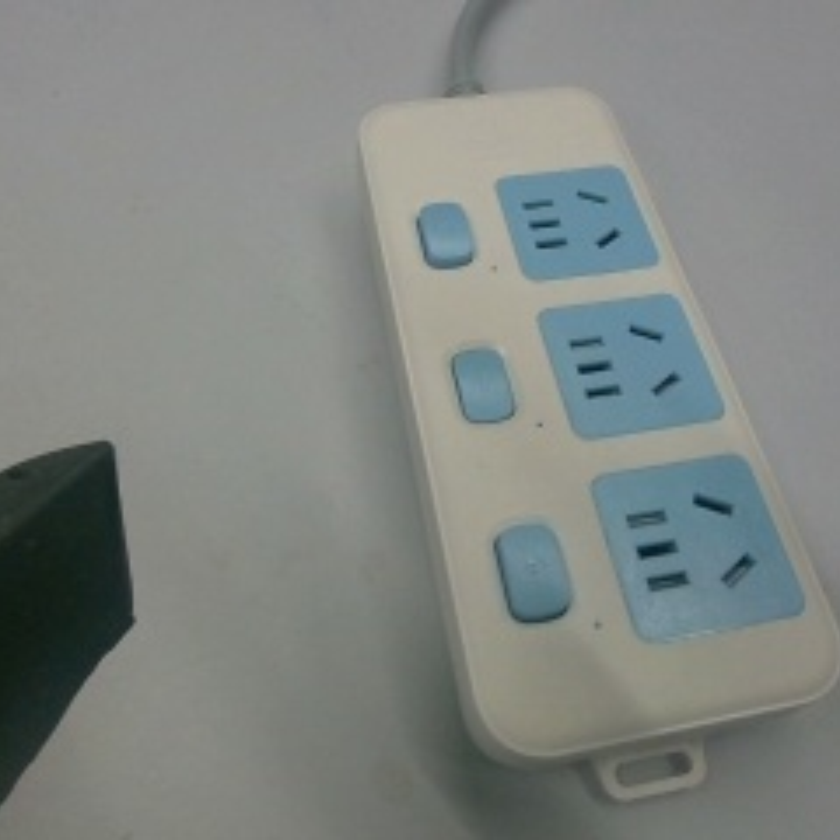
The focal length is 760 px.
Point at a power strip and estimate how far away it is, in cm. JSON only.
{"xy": [642, 621], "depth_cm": 14.0}
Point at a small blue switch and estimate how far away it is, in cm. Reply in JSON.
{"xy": [481, 376], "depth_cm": 16.5}
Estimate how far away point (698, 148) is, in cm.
24.1
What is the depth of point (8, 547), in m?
0.070
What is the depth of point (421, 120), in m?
0.203
